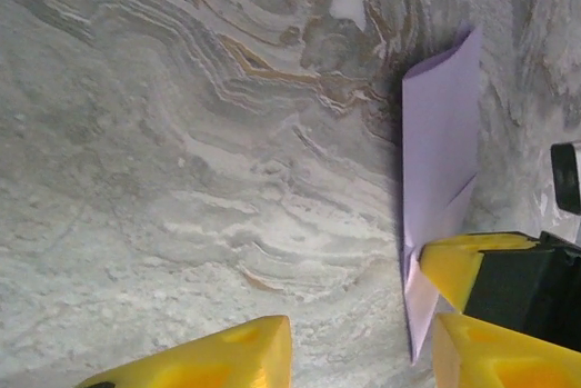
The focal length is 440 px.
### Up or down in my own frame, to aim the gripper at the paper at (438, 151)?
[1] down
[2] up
1

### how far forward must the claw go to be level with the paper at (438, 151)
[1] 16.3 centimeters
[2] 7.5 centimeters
1

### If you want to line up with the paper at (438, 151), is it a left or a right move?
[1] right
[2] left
1

